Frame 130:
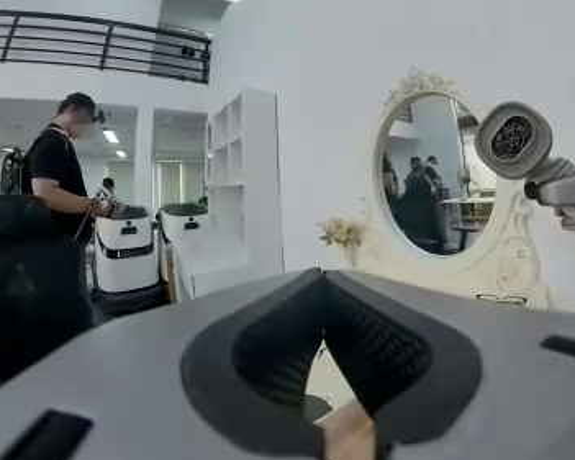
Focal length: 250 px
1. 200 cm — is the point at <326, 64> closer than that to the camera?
yes
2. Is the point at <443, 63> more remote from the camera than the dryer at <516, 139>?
yes
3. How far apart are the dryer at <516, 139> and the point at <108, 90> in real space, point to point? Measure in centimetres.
375.4 cm
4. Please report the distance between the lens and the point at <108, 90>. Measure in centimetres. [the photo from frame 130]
246.3 cm
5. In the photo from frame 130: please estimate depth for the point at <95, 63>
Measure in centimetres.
235.2 cm
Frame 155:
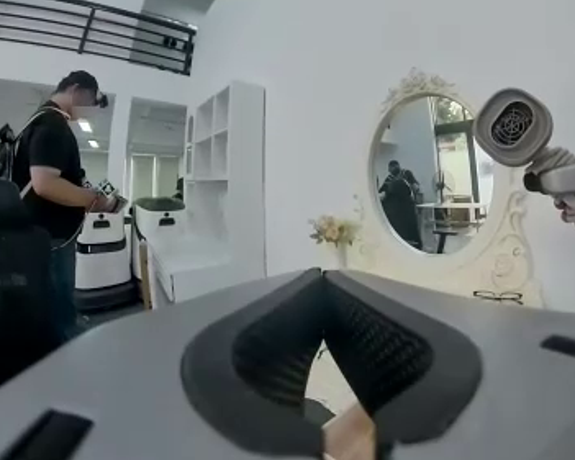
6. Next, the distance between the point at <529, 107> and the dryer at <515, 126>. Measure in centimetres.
2.1 cm
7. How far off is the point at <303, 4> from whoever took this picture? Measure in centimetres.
107.1 cm
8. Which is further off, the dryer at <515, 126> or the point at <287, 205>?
the point at <287, 205>
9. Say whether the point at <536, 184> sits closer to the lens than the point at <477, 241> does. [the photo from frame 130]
yes
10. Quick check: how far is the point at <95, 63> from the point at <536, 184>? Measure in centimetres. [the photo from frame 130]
411.0 cm
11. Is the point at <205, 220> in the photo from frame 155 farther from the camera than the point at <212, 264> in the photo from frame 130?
yes
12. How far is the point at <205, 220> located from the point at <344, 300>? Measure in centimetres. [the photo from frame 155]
199.8 cm
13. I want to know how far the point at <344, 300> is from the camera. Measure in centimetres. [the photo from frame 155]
10.2 cm
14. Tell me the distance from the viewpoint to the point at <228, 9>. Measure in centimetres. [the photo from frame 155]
189.2 cm
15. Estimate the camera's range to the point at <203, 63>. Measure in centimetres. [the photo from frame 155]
239.9 cm
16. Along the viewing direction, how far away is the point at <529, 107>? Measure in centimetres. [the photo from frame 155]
12.6 cm
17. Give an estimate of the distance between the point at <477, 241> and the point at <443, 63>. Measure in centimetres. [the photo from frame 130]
60.1 cm
